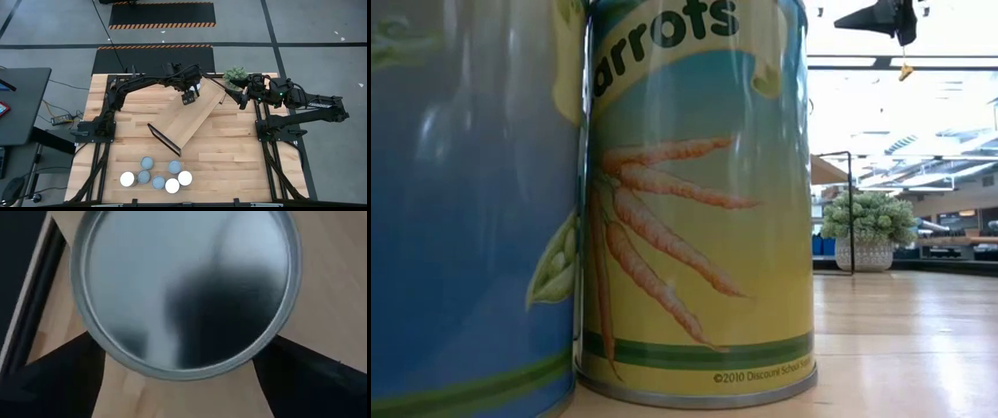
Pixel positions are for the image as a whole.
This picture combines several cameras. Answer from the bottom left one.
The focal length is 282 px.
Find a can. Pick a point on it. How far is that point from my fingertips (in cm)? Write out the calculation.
Where the fingertips would meet: at (185, 343), depth ≈ 11.0 cm
Can: at (183, 257), depth ≈ 8.0 cm
Ahead = object depth - fingertip depth = 8.0 - 11.0 = -3.0 cm
Right of the fingertips ≈ -0.3 cm
Down from the fingertips ≈ -3.0 cm
Straight-line distance = sqrt(ahead^2 + right^2 + down^2) = sqrt((-3.0)^2 + (-0.3)^2 + (-3.0)^2) = 4.3 cm
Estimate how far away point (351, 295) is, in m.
0.153
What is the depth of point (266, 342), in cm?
7.4
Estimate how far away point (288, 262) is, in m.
0.076
